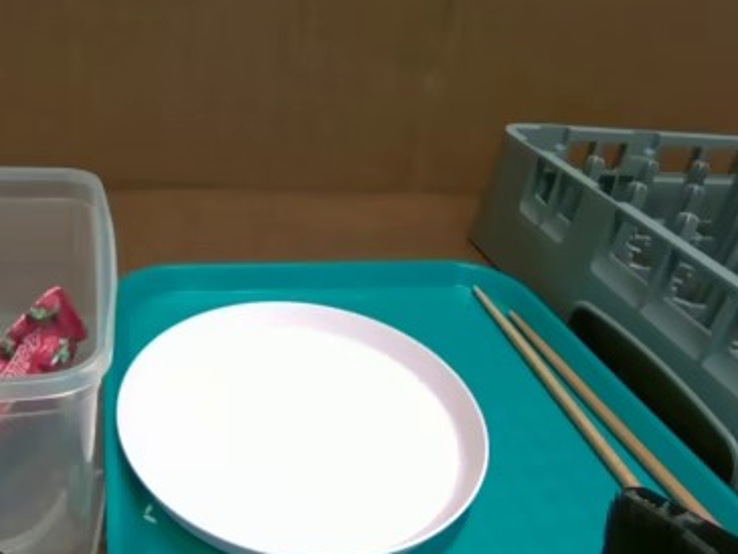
Which is closest to the gripper fingers — the grey dish rack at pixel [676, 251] or the red wrapper?
(a) the grey dish rack (b) the red wrapper
(b)
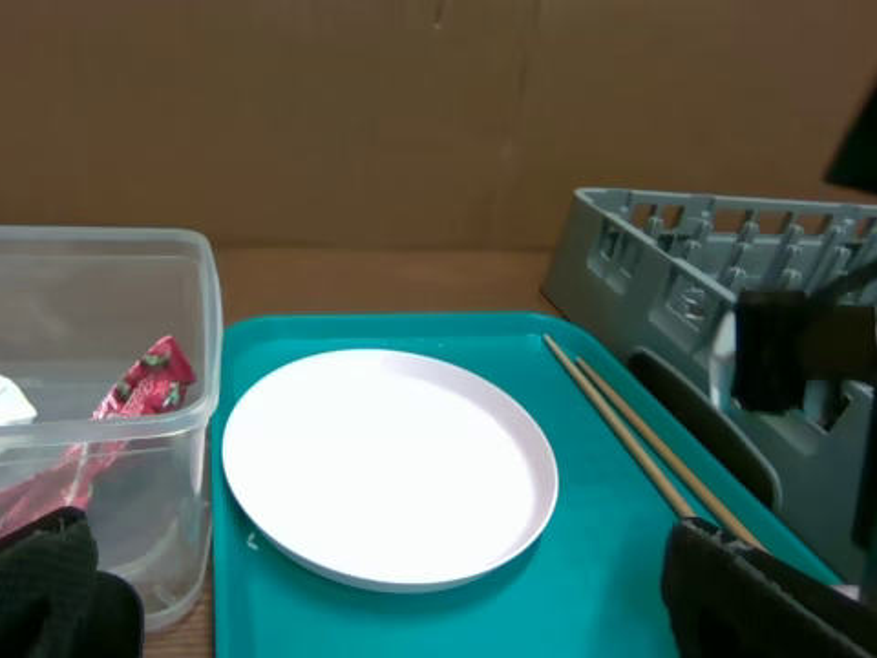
Which is closest to the gripper fingers — the round white plate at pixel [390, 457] or the grey dish rack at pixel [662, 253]?
(a) the round white plate (b) the grey dish rack
(a)
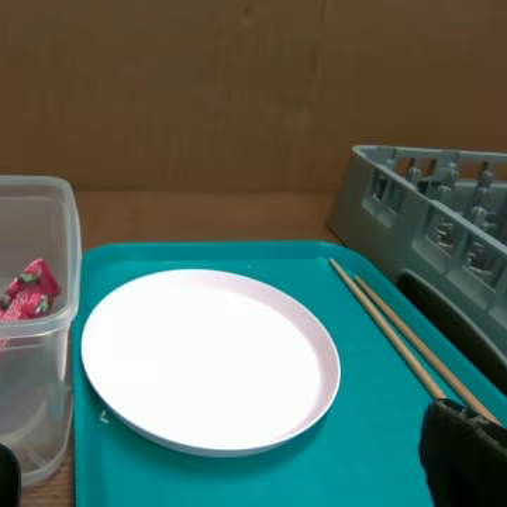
Which is closest to the gripper fingers — the round white plate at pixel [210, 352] or the grey dish rack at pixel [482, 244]?
(a) the round white plate (b) the grey dish rack
(a)
